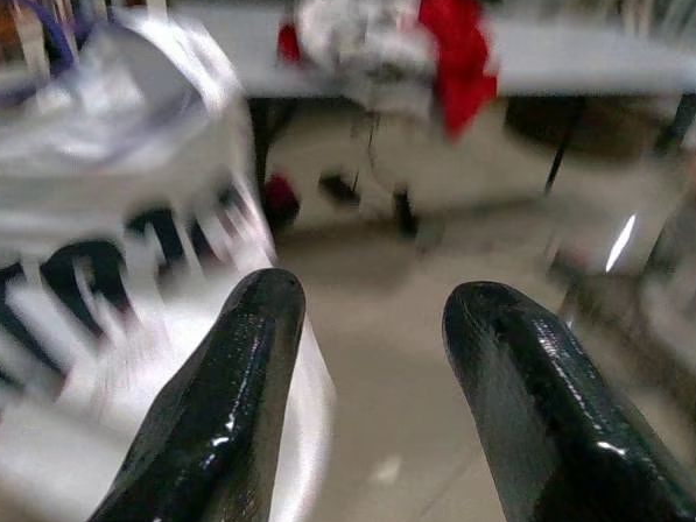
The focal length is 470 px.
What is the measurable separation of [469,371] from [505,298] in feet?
0.049

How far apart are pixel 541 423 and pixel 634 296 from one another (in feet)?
3.001

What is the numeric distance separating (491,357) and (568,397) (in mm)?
17

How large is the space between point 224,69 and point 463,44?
1.783 ft

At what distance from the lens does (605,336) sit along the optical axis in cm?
83.3

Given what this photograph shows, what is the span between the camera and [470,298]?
0.093 meters

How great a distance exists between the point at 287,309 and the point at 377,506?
0.909 m

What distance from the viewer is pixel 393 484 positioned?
907mm

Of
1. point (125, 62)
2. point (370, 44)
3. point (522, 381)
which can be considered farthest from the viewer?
point (370, 44)

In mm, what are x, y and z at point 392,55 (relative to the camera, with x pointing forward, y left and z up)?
(701, -66, 309)

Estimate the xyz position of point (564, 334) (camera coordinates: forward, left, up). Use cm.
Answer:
(7.3, -3.3, -1.1)

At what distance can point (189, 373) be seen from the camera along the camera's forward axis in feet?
0.213

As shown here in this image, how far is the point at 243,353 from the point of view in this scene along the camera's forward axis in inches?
2.63

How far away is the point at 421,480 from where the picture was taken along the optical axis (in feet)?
3.015

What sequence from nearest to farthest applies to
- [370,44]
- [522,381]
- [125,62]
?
[522,381], [125,62], [370,44]

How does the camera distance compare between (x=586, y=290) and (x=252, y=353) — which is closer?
(x=252, y=353)

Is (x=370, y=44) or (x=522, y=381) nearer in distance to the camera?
(x=522, y=381)

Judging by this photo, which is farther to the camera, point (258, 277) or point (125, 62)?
point (125, 62)

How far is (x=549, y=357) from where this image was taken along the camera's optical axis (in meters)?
0.068

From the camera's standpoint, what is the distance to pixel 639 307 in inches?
32.20

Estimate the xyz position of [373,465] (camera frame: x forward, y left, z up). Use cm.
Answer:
(93.0, -4.9, -39.9)

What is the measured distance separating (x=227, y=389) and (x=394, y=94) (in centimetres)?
74.9

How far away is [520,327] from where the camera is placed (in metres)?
0.075
